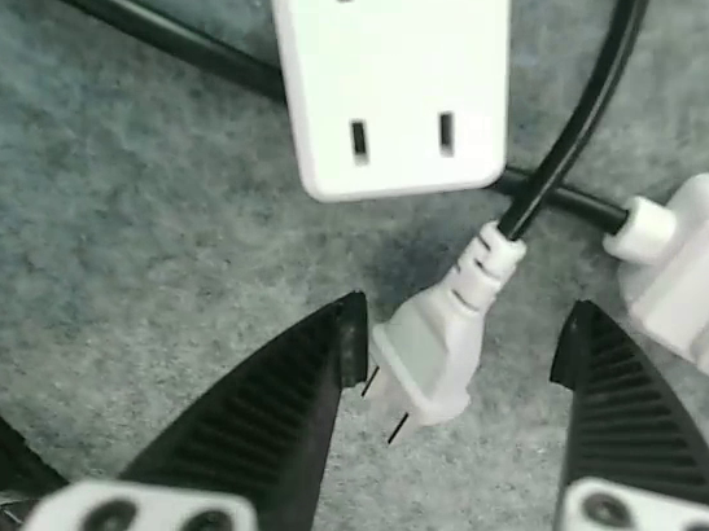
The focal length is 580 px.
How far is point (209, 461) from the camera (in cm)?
8.4
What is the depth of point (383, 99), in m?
0.078
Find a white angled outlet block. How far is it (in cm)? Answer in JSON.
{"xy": [392, 0], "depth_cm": 7.2}
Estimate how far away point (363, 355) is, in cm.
12.2
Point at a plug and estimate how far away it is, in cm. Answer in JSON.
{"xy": [425, 350], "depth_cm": 11.5}
